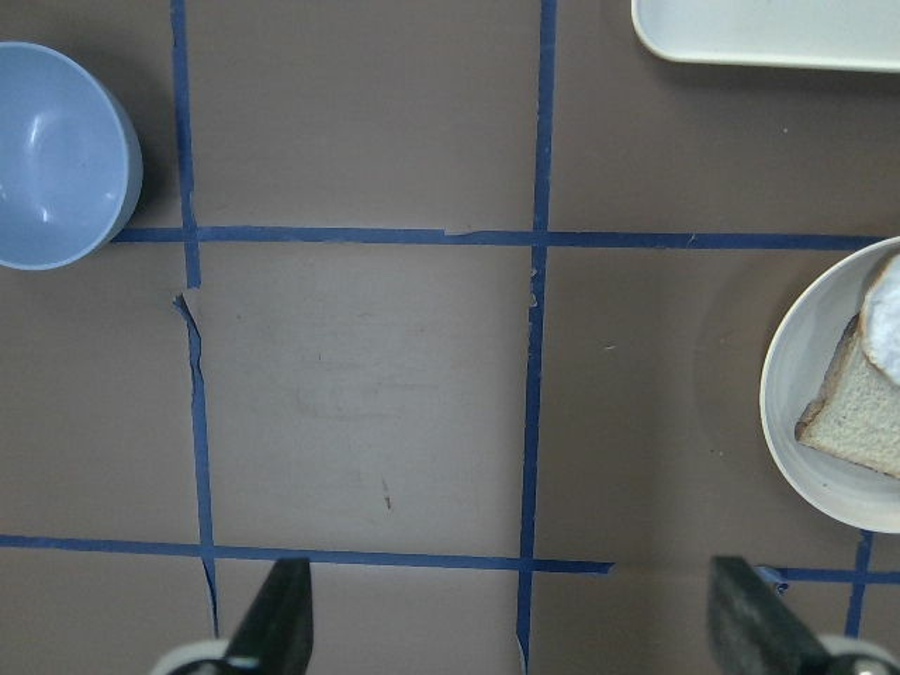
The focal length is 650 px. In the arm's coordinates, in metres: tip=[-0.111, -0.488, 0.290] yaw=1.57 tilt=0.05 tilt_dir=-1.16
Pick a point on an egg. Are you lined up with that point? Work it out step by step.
Egg: pixel (879, 315)
Going straight down, the gripper lands at: (495, 364)
Offset right in the image: about 0.243 m
Offset up in the image: about 0.034 m
Image right, in the arm's axes = (cos(yaw), sin(yaw)) = (cos(1.57), sin(1.57)) = (0.001, 1.000)
Image up, in the arm's axes = (-sin(yaw), cos(yaw)) = (-1.000, 0.001)
Move = offset right * image right + offset up * image up = 0.243 * (0.001, 1.000) + 0.034 * (-1.000, 0.001) = (-0.034, 0.243) m
Goal = tip + move = (-0.111, -0.488) + (-0.034, 0.243) = (-0.145, -0.245) m
Distance to move = sqrt((-0.034)^2 + 0.243^2) = 0.245 m
Lined up (within 0.02 m)? 0.245 >= 0.02, so no
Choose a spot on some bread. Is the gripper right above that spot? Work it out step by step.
Bread: pixel (851, 422)
Going straight down, the gripper lands at: (495, 364)
Offset right in the image: about 0.235 m
Offset up in the image: about -0.038 m
Image right, in the arm's axes = (cos(yaw), sin(yaw)) = (cos(1.57), sin(1.57)) = (0.001, 1.000)
Image up, in the arm's axes = (-sin(yaw), cos(yaw)) = (-1.000, 0.001)
Move = offset right * image right + offset up * image up = 0.235 * (0.001, 1.000) + (-0.038) * (-1.000, 0.001) = (0.038, 0.235) m
Goal = tip + move = (-0.111, -0.488) + (0.038, 0.235) = (-0.073, -0.253) m
Distance to move = sqrt(0.038^2 + 0.235^2) = 0.238 m
Lined up (within 0.02 m)? 0.238 >= 0.02, so no
